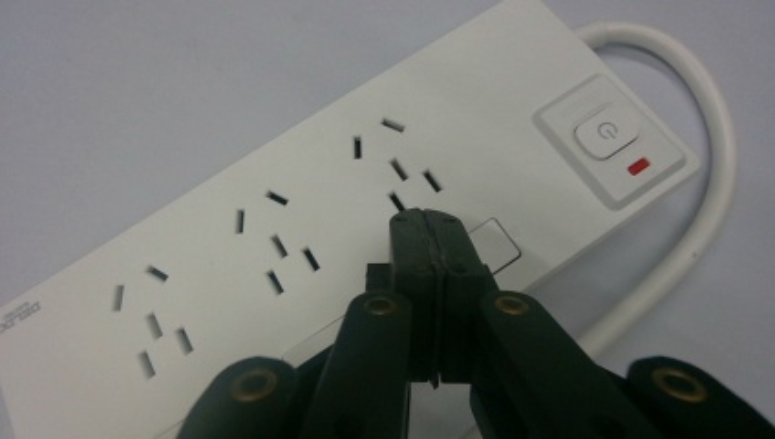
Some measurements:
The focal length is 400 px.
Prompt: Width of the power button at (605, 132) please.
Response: 1.3 centimetres

